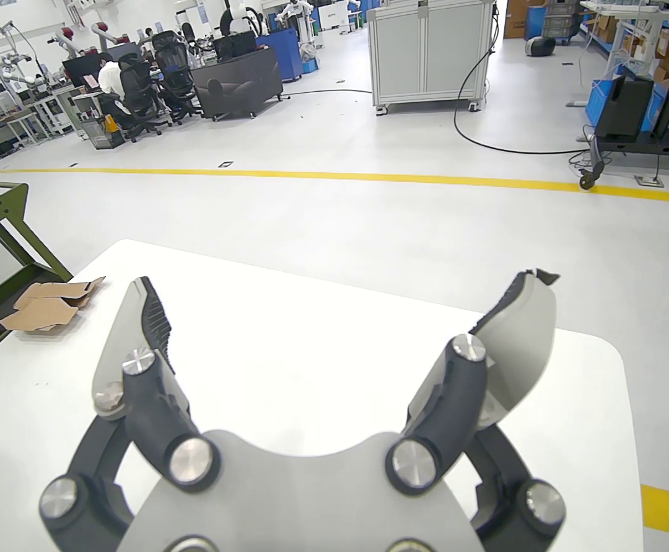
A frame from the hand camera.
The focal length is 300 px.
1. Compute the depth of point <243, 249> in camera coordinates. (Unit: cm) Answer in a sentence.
Seen from the camera, point <243, 249> lies at a depth of 164 cm.
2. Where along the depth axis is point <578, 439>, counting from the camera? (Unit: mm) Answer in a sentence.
The distance from the camera to point <578, 439> is 313 mm.
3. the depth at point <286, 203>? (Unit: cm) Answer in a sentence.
In camera coordinates, point <286, 203> has a depth of 192 cm.
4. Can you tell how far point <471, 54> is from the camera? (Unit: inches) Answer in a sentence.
Relative to the camera, point <471, 54> sits at a depth of 93 in.
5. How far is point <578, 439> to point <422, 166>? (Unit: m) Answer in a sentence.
The distance separating point <578, 439> and point <422, 166> is roughly 1.96 m.
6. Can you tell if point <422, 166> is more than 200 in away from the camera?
Nope.
